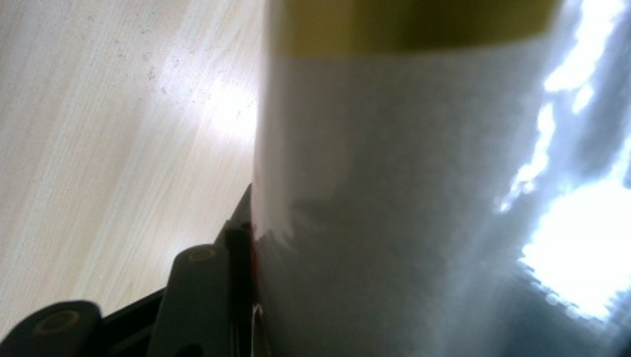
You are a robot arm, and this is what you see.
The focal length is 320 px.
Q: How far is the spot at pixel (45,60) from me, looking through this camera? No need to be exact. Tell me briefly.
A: It's roughly 14 cm from the lens.
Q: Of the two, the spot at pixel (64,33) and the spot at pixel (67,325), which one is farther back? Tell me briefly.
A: The spot at pixel (64,33) is deeper.
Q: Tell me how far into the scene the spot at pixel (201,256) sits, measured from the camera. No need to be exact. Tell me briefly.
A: It's roughly 7 cm from the lens.
